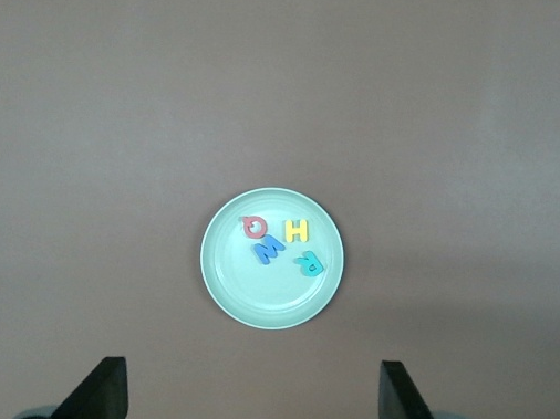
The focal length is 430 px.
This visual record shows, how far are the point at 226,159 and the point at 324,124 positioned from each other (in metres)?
0.151

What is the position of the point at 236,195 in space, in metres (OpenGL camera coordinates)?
(-0.064, 0.021, -0.625)

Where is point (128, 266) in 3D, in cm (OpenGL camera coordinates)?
(-22.3, -8.5, -63.0)

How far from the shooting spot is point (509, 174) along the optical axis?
61.6cm

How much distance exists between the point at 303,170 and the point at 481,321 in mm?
342

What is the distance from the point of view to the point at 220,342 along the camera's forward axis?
630mm

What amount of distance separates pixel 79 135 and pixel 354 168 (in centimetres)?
40.5

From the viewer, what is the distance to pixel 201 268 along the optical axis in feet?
1.970

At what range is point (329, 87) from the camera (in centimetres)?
61.9

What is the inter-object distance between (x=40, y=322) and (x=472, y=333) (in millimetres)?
641

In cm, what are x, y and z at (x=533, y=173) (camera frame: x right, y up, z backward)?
(36.6, 5.3, -61.5)

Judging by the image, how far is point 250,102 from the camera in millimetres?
622

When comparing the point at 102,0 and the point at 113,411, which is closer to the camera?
the point at 113,411

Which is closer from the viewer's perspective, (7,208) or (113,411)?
(113,411)

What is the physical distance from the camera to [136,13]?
623mm

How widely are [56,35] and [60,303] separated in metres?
0.393

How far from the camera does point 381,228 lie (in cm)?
62.1

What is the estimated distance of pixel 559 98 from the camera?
0.613 meters

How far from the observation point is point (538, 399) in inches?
24.45

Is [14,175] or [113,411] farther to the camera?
[14,175]

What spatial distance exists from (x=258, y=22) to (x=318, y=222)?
30.0 cm
